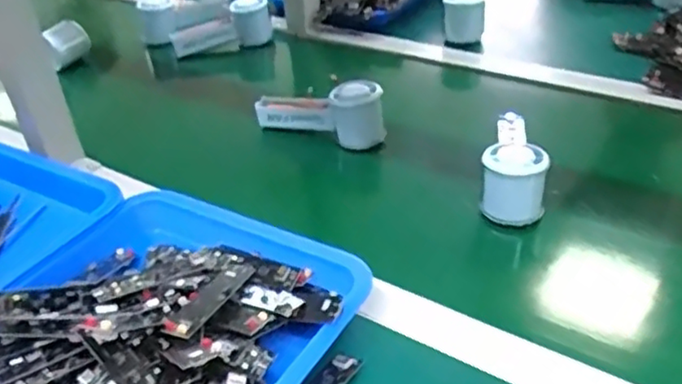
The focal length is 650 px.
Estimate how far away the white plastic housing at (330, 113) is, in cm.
73.5
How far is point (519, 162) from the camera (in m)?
0.563
